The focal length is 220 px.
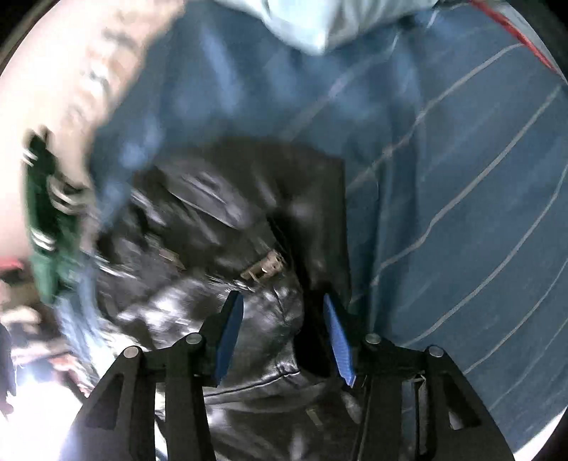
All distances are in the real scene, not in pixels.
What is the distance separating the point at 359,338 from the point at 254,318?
0.077 metres

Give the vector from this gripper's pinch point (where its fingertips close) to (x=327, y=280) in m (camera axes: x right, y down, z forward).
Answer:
(0.026, -0.013, 0.003)

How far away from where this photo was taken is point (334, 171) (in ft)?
0.455

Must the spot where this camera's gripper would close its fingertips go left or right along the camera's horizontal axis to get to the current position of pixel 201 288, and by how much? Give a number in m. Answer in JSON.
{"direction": "left", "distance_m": 0.061}

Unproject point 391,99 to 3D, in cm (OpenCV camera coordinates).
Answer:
(8.6, -11.4, 13.2)

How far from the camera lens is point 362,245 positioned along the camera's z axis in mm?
152

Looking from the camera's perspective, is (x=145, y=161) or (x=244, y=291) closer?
(x=244, y=291)

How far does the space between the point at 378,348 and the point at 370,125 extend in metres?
0.150

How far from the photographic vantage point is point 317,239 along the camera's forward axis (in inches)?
5.20

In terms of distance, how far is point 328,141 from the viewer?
6.04 inches

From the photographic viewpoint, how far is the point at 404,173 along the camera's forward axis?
0.137 m

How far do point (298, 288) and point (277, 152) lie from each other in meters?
0.096

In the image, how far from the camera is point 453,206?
4.91 inches

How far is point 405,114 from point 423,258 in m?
0.112

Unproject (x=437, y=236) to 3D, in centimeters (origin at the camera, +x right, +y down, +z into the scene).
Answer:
(11.2, -0.4, 13.2)

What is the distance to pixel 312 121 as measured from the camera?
0.510ft

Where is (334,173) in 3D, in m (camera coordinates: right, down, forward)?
(0.033, -0.046, 0.138)

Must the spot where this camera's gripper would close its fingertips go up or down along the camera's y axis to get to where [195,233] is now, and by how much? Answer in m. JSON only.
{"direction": "up", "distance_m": 0.043}

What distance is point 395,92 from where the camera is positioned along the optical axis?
13.0cm

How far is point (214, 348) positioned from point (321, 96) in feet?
0.613

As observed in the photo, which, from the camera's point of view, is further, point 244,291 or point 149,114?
point 149,114

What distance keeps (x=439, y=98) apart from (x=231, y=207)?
193 millimetres

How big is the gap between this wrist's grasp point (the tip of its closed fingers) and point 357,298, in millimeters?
61

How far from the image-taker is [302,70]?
0.153 meters
